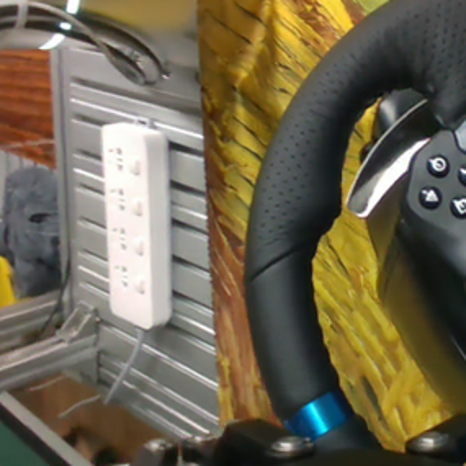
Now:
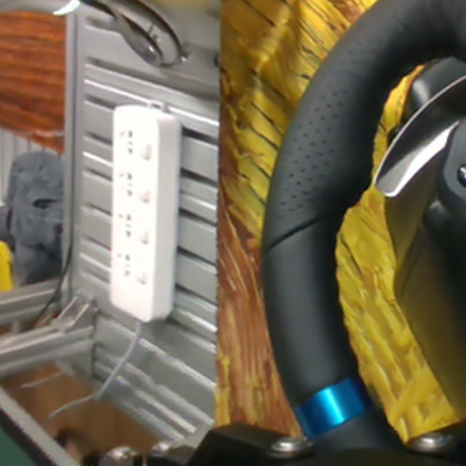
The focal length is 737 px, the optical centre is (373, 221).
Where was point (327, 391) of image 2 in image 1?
[311, 405]
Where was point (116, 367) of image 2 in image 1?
[121, 372]
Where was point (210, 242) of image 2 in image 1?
[202, 251]
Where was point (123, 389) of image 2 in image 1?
[129, 393]
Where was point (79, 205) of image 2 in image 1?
[74, 219]
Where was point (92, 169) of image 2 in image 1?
[84, 184]
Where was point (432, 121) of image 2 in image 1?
[399, 141]
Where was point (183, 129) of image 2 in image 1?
[170, 144]
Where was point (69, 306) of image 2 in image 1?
[71, 317]
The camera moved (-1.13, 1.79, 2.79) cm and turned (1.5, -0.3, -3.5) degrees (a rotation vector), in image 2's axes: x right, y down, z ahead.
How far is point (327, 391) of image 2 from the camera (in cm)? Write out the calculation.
Match in image 1: (311, 405)
Lens distortion: small
With the camera's turn undone = (311, 405) rotated by (-1.5, 0.3, 3.5) degrees = (303, 421)
Parallax in y = 421 − 391 = 30 px
Pixels from centre = 421 − 221 = 200 px
Depth = (focal length × move down − pixels from centre × move ahead) ÷ parallax = (737 × 1.79 − 200 × 2.79) ÷ 30 = (1319.23 − 558) ÷ 30 = 761.23 ÷ 30 = 25.4 cm
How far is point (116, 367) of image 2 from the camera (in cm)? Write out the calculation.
Match in image 1: (121, 372)
Lens distortion: small
With the camera's turn undone = (121, 372) rotated by (-1.5, 0.3, 3.5) degrees = (115, 376)
Parallax in y = 376 − 367 = 9 px, too small to triangulate
Estimated depth ≈ 81.6 cm
